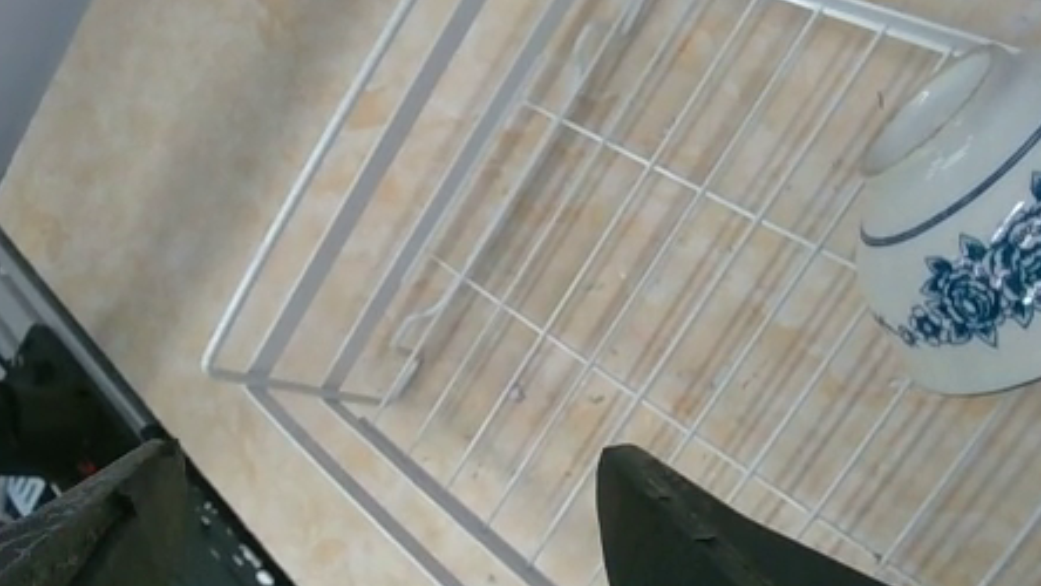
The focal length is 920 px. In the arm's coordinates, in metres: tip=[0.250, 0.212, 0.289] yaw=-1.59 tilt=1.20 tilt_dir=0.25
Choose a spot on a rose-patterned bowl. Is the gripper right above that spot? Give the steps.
Rose-patterned bowl: pixel (1011, 240)
Going straight down, the gripper lands at: (781, 511)
Offset right in the picture ≈ 0.091 m
Offset up in the picture ≈ 0.059 m
Picture right, in the arm's axes = (cos(yaw), sin(yaw)) = (cos(-1.59), sin(-1.59)) = (-0.019, -1.000)
Picture up, in the arm's axes = (-sin(yaw), cos(yaw)) = (1.000, -0.019)
Move = offset right × picture right + offset up × picture up = 0.091 × (-0.019, -1.000) + 0.059 × (1.000, -0.019) = (0.057, -0.092) m
Target = tip + move = (0.250, 0.212) + (0.057, -0.092) = (0.307, 0.120) m
Distance to move = √(0.057² + (-0.092)²) = 0.108 m
Lined up (within 0.02 m)? 0.108 ≥ 0.02, so no
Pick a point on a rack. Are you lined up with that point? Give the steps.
Rack: pixel (563, 233)
Going straight down, the gripper lands at: (781, 511)
Offset right in the picture ≈ -0.091 m
Offset up in the picture ≈ 0.136 m
Picture right, in the arm's axes = (cos(yaw), sin(yaw)) = (cos(-1.59), sin(-1.59)) = (-0.019, -1.000)
Picture up, in the arm's axes = (-sin(yaw), cos(yaw)) = (1.000, -0.019)
Move = offset right × picture right + offset up × picture up = -0.091 × (-0.019, -1.000) + 0.136 × (1.000, -0.019) = (0.138, 0.088) m
Target = tip + move = (0.250, 0.212) + (0.138, 0.088) = (0.388, 0.300) m
Distance to move = √(0.138² + 0.088²) = 0.164 m
Lined up (within 0.02 m)? 0.164 ≥ 0.02, so no
